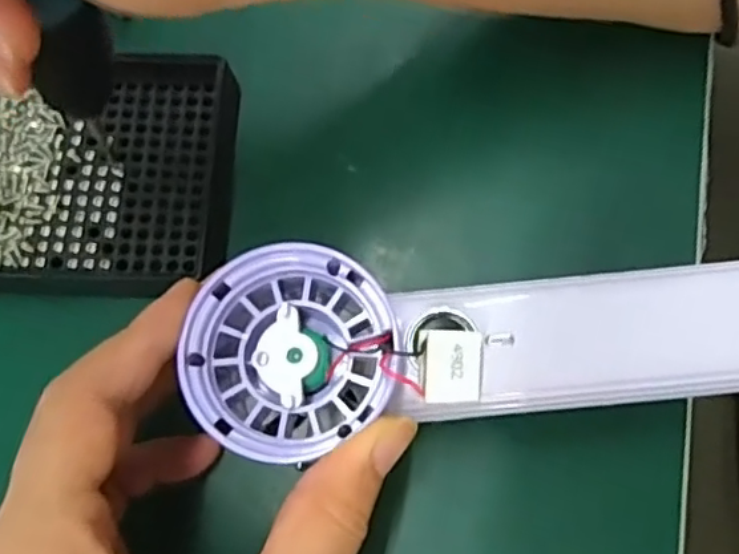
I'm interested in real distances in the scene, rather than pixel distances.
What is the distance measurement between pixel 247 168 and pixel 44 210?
0.09 metres

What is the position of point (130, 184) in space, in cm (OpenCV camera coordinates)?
(-8.7, -3.4, 27.8)

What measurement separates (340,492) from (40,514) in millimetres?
71

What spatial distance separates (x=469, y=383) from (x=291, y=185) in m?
0.16

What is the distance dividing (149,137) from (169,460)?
0.12 meters

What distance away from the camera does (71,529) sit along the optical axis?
0.565 ft

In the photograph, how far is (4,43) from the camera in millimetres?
160

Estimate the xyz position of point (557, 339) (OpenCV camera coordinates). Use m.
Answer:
(0.057, 0.019, 0.222)

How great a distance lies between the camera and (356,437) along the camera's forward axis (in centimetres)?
20.0

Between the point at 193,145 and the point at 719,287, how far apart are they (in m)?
0.19

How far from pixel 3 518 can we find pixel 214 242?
0.414 ft

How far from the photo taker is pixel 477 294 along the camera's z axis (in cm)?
23.3

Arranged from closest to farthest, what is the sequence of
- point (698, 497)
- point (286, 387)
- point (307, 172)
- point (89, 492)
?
1. point (89, 492)
2. point (286, 387)
3. point (307, 172)
4. point (698, 497)

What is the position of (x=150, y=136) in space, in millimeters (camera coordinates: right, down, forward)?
(-82, -53, 283)

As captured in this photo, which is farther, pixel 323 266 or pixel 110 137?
pixel 110 137

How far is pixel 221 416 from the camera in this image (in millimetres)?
211

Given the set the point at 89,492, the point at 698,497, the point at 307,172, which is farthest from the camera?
the point at 698,497

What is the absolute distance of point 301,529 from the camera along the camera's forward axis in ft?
0.61

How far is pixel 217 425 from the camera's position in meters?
0.21

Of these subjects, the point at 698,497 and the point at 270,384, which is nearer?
the point at 270,384

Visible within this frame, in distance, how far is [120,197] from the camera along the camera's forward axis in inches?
10.89

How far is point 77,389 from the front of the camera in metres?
0.19

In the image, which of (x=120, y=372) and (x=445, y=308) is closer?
(x=120, y=372)
